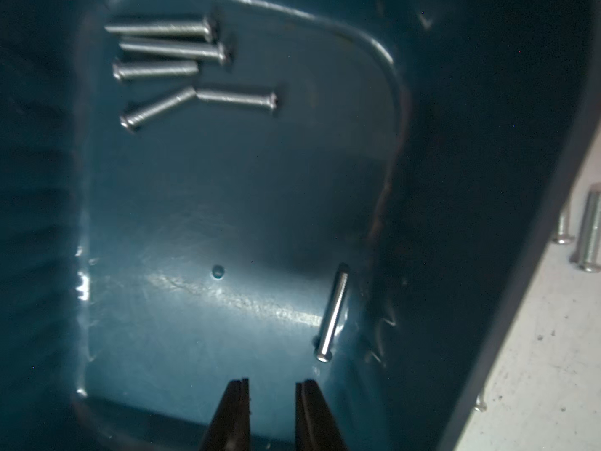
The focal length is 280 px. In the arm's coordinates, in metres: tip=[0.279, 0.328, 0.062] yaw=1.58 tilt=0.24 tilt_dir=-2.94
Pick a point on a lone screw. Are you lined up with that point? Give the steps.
Lone screw: pixel (332, 317)
Going straight down, the gripper lands at: (287, 320)
Gap right in the image ≈ 0.023 m
Gap up in the image ≈ 0.003 m
Image right, in the arm's axes = (cos(yaw), sin(yaw)) = (cos(1.58), sin(1.58)) = (-0.009, 1.000)
Image up, in the arm's axes = (-sin(yaw), cos(yaw)) = (-1.000, -0.009)
Move = gap right × image right + gap up × image up = 0.023 × (-0.009, 1.000) + 0.003 × (-1.000, -0.009) = (-0.003, 0.023) m
New position = tip + move = (0.279, 0.328) + (-0.003, 0.023) = (0.276, 0.351) m
Distance to move = √((-0.003)² + 0.023²) = 0.023 m
Lined up (within 0.02 m)? 0.023 ≥ 0.02, so no
